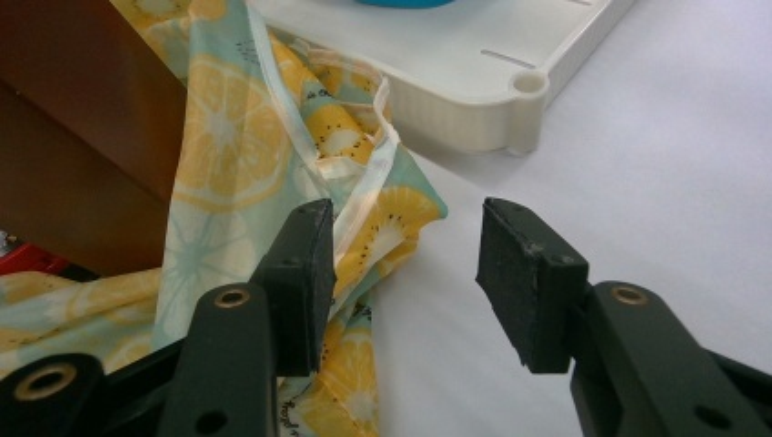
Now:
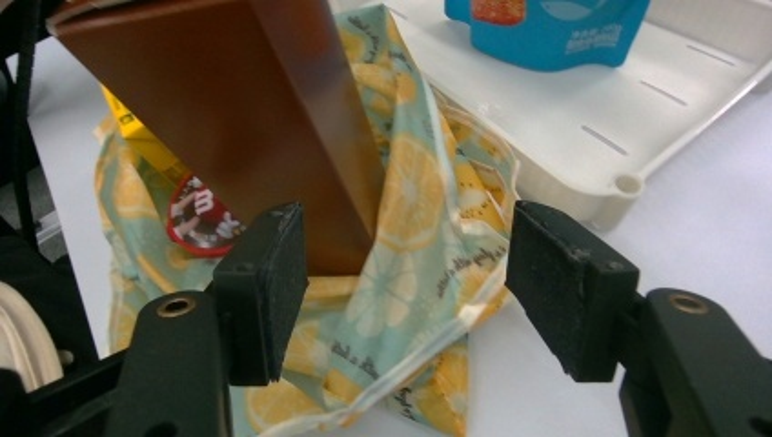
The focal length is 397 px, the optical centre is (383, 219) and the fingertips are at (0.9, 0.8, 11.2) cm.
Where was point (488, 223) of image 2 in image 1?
[352, 157]
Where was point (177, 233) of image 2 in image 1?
out of view
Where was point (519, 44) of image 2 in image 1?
out of view
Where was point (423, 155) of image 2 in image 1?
[241, 83]
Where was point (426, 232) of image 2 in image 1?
[263, 182]
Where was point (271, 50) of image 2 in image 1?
out of view
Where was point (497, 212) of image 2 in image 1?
[372, 147]
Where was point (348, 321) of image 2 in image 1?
[156, 322]
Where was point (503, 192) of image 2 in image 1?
[379, 125]
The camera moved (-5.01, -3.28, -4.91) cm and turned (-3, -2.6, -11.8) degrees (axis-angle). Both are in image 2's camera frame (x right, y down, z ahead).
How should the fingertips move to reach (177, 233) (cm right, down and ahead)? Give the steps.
In image 1: out of view, so can't triangulate
Estimated depth ≈ 19.9 cm
Right of the camera = (x - centre x) × depth / focal length = (177 - 383) × 19.9 / 397 = -10.3 cm
Down from the camera = (y - centre y) × depth / focal length = (233 - 219) × 19.9 / 397 = 0.7 cm
Offset = (right, down, depth) - fingertips = (-10.3, 0.7, 19.9) - (0.9, 0.8, 11.2) = (-11.2, -0.1, 8.7) cm
Is that point where the fingertips would close? no
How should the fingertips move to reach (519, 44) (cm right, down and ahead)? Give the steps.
In image 1: out of view, so can't triangulate
Estimated depth ≈ 30.2 cm
Right of the camera = (x - centre x) × depth / focal length = (519 - 383) × 30.2 / 397 = 10.3 cm
Down from the camera = (y - centre y) × depth / focal length = (44 - 219) × 30.2 / 397 = -13.3 cm
Offset = (right, down, depth) - fingertips = (10.3, -13.3, 30.2) - (0.9, 0.8, 11.2) = (9.4, -14.1, 19.0) cm
Is that point where the fingertips would close? no
